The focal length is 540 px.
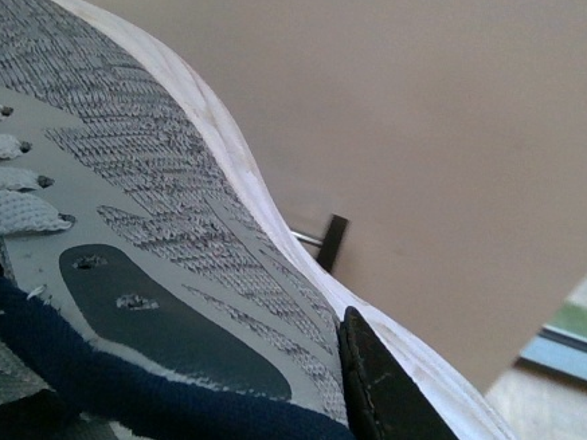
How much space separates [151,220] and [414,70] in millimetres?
384

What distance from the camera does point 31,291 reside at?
0.242 ft

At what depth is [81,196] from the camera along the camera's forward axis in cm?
9.6

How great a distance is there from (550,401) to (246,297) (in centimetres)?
136.3

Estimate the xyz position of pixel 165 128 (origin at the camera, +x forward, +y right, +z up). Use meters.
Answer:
(0.125, -0.030, 0.022)

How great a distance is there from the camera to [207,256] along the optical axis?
0.095 meters

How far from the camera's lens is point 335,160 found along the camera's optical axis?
1.672ft

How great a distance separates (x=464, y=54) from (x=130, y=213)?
15.24 inches

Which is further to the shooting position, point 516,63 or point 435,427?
point 516,63

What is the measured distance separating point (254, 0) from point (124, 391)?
417 millimetres

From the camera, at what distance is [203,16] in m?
0.449

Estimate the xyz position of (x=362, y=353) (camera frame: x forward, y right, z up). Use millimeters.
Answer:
(83, 10, -20)

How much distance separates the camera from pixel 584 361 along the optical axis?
126.3cm

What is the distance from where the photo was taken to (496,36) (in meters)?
0.408

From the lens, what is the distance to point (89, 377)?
6.5 centimetres

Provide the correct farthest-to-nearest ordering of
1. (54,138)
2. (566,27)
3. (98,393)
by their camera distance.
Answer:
(566,27) → (54,138) → (98,393)

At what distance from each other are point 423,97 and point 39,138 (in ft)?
1.278

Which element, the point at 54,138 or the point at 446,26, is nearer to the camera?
the point at 54,138

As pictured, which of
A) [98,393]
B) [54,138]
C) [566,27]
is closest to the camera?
[98,393]

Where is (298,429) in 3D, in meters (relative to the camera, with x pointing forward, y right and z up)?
(0.063, 0.001, -0.024)

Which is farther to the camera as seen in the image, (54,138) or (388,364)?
(54,138)

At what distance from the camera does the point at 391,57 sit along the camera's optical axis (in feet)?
1.429

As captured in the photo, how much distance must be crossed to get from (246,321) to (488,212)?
1.539 feet
